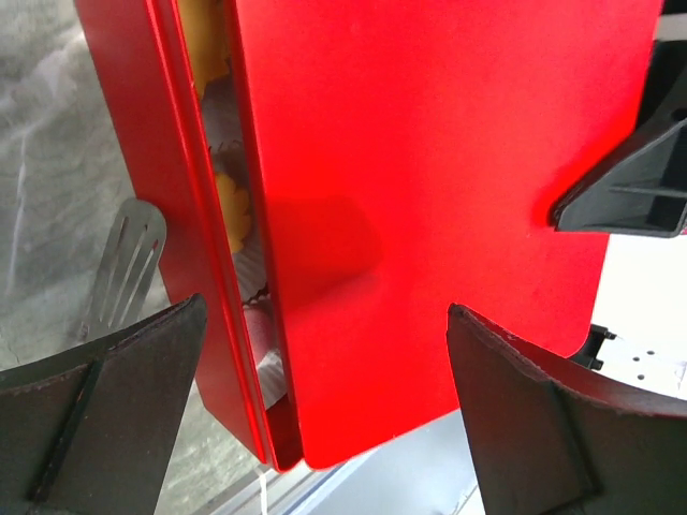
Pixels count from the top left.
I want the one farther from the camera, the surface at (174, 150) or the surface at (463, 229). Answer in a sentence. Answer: As for the surface at (174, 150) and the surface at (463, 229), the farther away is the surface at (463, 229).
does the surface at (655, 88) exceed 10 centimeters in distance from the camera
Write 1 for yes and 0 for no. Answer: 1
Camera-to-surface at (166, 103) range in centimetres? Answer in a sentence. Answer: The distance between the camera and the surface at (166, 103) comes out to 12.8 centimeters.
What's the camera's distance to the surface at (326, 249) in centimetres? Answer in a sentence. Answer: The surface at (326, 249) lies at roughly 17.8 centimeters from the camera.
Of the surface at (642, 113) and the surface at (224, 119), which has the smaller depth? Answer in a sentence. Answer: Out of the surface at (642, 113) and the surface at (224, 119), closest to the camera is the surface at (224, 119).
